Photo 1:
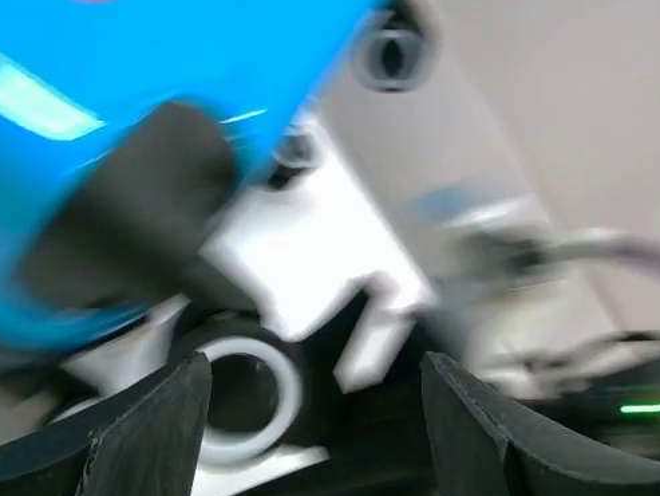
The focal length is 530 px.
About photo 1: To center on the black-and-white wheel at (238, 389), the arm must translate left.
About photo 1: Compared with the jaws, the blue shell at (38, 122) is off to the left.
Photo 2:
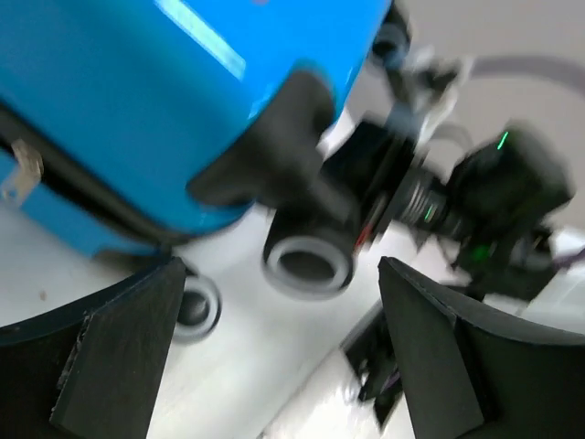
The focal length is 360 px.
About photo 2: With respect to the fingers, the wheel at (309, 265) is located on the right.
